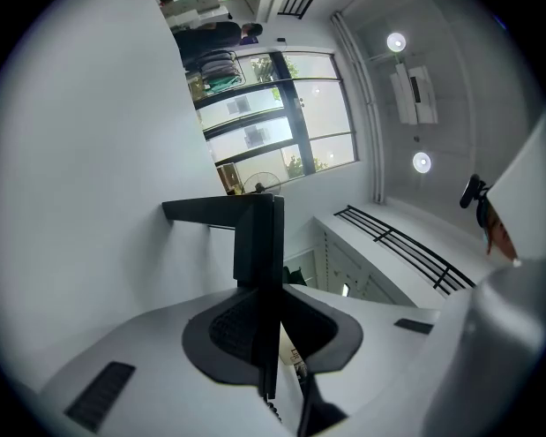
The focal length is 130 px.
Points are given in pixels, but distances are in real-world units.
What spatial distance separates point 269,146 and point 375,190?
3563 millimetres

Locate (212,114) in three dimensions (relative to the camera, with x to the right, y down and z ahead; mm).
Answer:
(-1408, -2441, 2482)

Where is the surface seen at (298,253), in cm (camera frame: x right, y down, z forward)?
(81.6, 112.7, 412.9)

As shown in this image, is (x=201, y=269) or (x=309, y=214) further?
(x=309, y=214)

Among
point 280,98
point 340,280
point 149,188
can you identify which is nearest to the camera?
point 149,188

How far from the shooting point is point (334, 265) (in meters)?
3.81

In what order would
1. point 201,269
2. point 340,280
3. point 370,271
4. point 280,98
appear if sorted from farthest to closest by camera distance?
1. point 340,280
2. point 280,98
3. point 370,271
4. point 201,269

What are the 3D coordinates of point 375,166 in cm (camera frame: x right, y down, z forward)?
(313.9, -160.0, 337.3)

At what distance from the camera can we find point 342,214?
12.123 ft

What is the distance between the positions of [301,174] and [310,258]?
2734mm

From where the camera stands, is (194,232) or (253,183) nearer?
(194,232)

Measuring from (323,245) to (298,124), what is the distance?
368.0 cm

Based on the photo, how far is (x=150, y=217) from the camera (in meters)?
0.10

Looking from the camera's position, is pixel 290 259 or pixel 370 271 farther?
pixel 290 259

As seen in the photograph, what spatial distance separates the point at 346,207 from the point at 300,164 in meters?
1.94

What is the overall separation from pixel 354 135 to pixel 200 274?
4.96 m

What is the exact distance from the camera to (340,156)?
11.672ft

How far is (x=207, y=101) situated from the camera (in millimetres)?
2307

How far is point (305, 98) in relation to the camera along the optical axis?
2.76 meters

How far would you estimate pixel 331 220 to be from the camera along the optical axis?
332.2 centimetres

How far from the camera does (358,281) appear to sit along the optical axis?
2.44 metres

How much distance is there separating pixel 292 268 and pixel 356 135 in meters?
4.81

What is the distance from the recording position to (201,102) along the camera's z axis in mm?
2284
